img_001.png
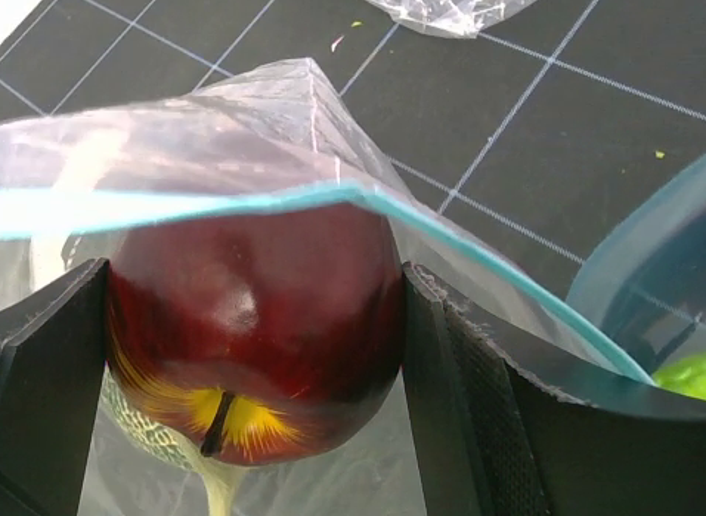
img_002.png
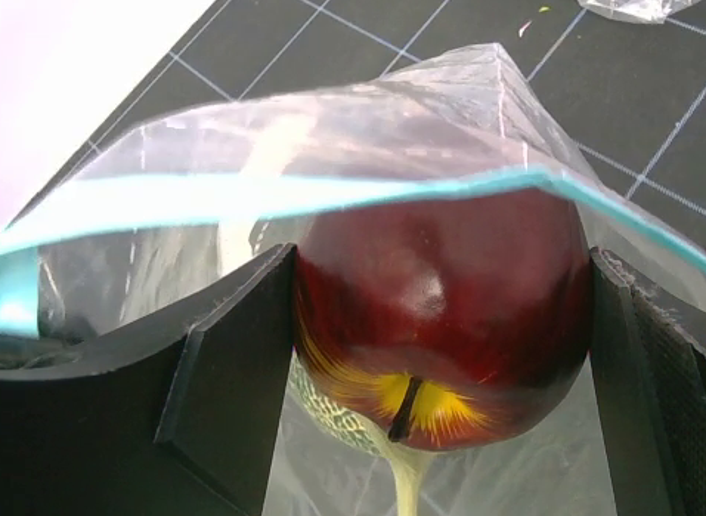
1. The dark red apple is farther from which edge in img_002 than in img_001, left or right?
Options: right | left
left
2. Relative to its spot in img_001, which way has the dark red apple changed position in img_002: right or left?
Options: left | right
right
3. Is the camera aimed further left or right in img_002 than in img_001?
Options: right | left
left
